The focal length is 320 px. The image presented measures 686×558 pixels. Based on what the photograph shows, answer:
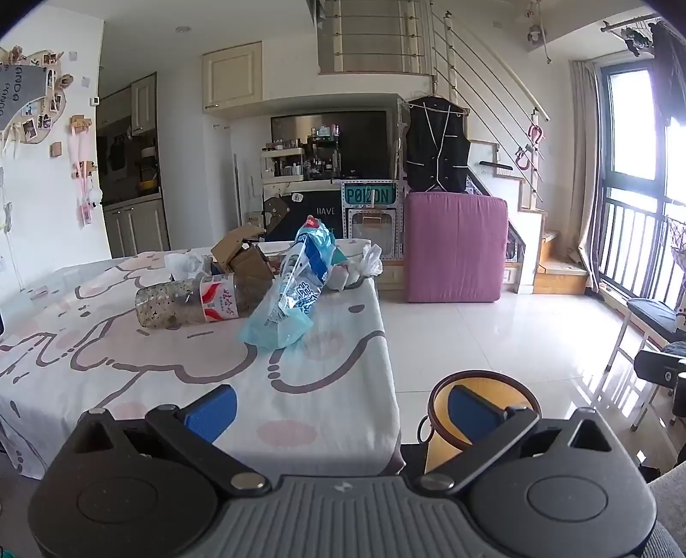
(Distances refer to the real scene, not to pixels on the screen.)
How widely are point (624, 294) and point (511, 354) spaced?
1.557 m

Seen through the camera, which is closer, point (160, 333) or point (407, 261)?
point (160, 333)

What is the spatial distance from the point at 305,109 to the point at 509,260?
2080 mm

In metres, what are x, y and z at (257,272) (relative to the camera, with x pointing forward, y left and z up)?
(0.482, 0.138, 0.062)

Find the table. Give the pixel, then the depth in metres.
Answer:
(128, 365), 0.336 metres

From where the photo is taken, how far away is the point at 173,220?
7.796 ft

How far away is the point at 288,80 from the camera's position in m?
1.839

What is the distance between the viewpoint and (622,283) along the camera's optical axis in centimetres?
202.1

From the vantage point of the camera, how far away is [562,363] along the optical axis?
4.920 feet

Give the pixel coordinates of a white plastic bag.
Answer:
(370, 259)

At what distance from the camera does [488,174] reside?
2038 mm

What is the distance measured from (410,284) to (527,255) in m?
1.043

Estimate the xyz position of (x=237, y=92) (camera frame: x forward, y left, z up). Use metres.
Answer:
(1.888, 0.819, 1.642)

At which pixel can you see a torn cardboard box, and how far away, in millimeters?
[240, 253], 473 millimeters

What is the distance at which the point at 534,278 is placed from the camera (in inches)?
92.25

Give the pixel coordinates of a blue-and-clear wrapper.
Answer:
[296, 287]

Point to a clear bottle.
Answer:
(193, 302)

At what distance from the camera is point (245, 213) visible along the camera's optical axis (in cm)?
276.5

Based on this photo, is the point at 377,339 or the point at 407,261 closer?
the point at 377,339

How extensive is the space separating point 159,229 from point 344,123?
183.4cm

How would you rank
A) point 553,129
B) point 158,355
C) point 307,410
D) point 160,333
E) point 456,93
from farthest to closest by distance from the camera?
point 553,129, point 456,93, point 160,333, point 158,355, point 307,410

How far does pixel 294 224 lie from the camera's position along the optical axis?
94.68 inches
